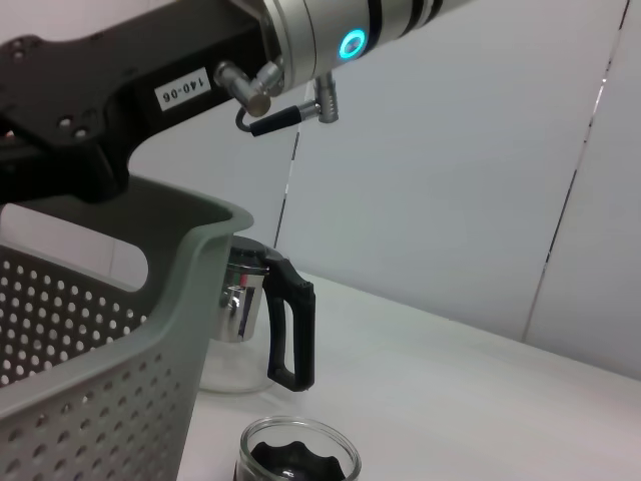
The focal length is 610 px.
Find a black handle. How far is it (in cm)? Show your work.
Location: (283, 286)
Endpoints: (289, 261), (289, 389)
Span in pixels = 389 - 261 = 128 px
Real span ≈ 10.5 cm
Depth = focal length · real span / span in pixels = 610 · 10.5 / 128 = 50.0 cm
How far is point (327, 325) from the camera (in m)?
0.73
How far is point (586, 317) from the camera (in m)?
0.81
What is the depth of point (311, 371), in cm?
49.9
